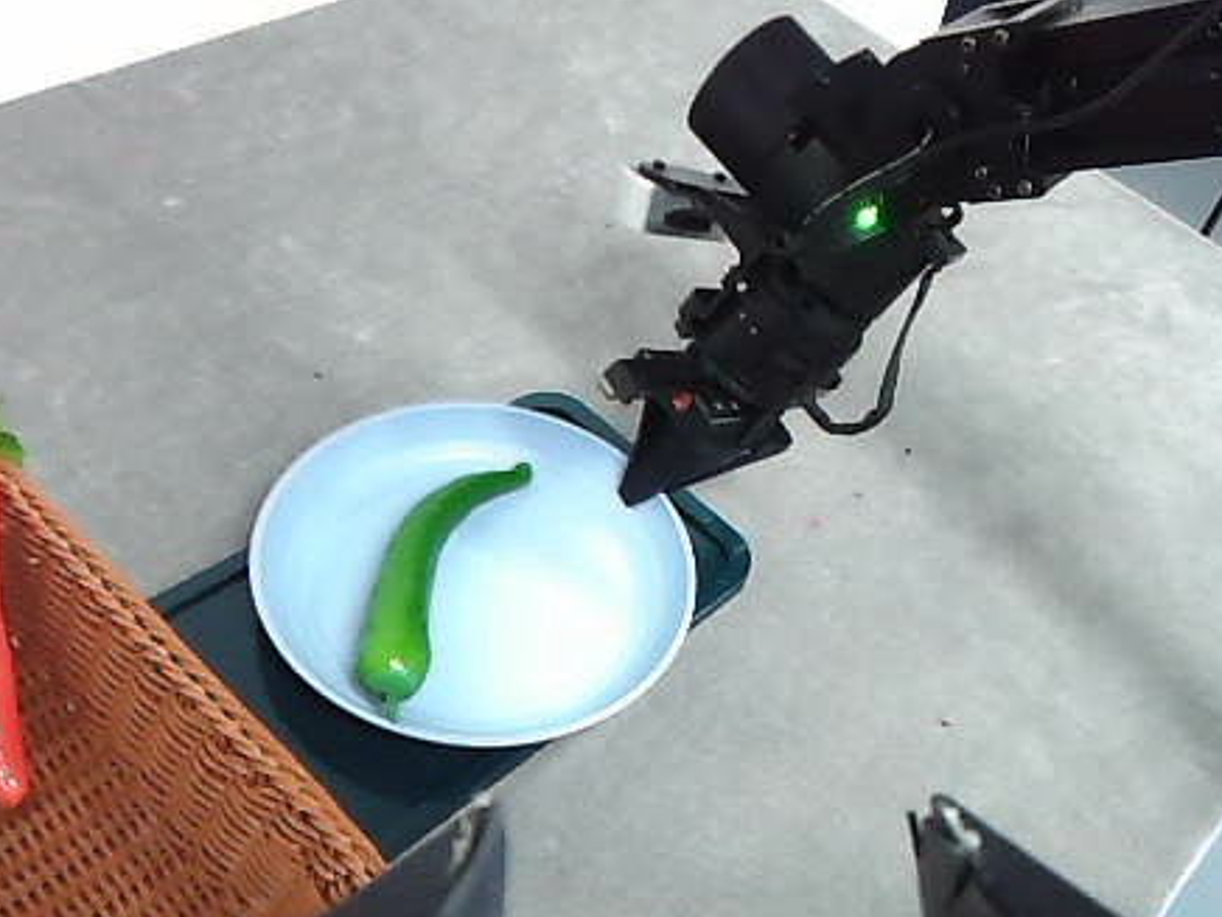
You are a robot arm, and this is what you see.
(1) need width of the plate @ (561, 584)
Roughly is fine.
Solution: 203 millimetres
